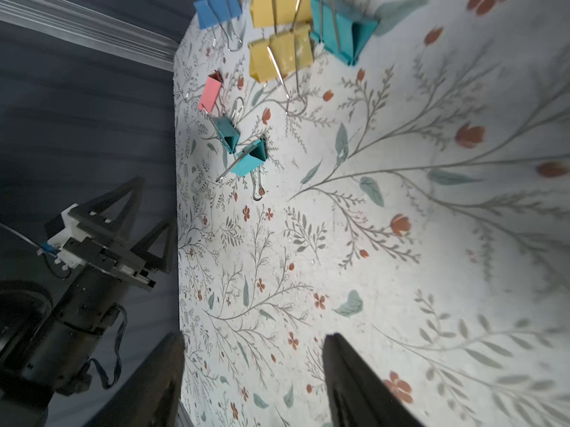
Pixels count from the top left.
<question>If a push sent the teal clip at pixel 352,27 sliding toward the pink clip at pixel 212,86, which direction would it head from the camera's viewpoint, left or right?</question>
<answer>Left.</answer>
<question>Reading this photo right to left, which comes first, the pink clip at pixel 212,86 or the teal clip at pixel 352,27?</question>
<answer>The teal clip.</answer>
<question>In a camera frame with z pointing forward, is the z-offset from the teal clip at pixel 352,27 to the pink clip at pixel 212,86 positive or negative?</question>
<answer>Positive.</answer>
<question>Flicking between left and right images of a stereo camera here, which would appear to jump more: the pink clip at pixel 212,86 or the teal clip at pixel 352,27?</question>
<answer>The teal clip.</answer>
